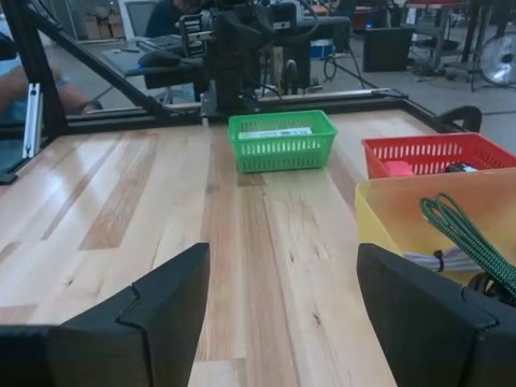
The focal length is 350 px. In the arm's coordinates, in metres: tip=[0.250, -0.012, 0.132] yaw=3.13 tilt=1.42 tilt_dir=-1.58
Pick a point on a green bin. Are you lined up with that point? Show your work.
Green bin: pixel (283, 152)
Going straight down, the gripper lands: below the image
Error right in the image ~ 0.031 m
Error up in the image ~ 0.372 m
Image right, in the arm's axes = (cos(yaw), sin(yaw)) = (cos(3.13), sin(3.13)) = (-1.000, 0.012)
Image up, in the arm's axes = (-sin(yaw), cos(yaw)) = (-0.012, -1.000)
Move = error right * image right + error up * image up = 0.031 * (-1.000, 0.012) + 0.372 * (-0.012, -1.000) = (-0.035, -0.372) m
Goal = tip + move = (0.250, -0.012) + (-0.035, -0.372) = (0.215, -0.384) m
Distance to move = sqrt((-0.035)**2 + (-0.372)**2) = 0.374 m
Lined up (within 0.02 m)? 0.374 >= 0.02, so no
